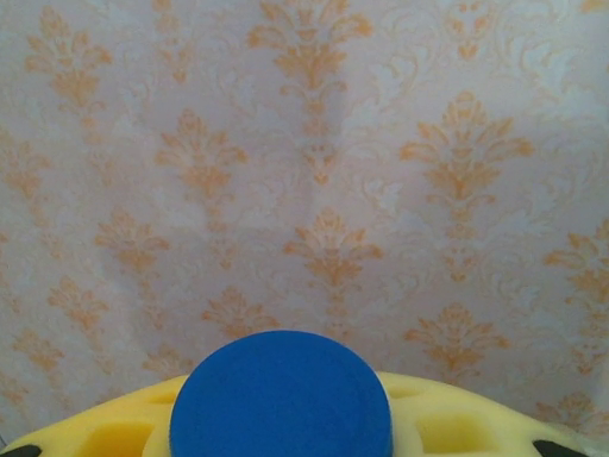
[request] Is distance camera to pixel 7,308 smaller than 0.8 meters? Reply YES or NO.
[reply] YES
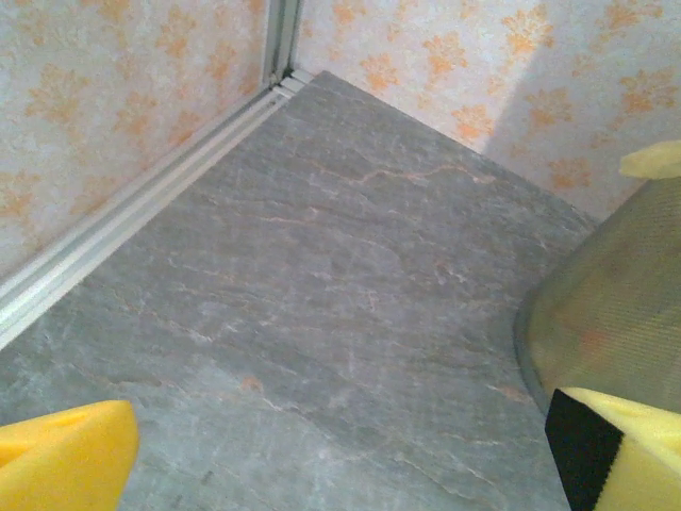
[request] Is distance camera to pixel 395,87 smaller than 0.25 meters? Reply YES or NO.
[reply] NO
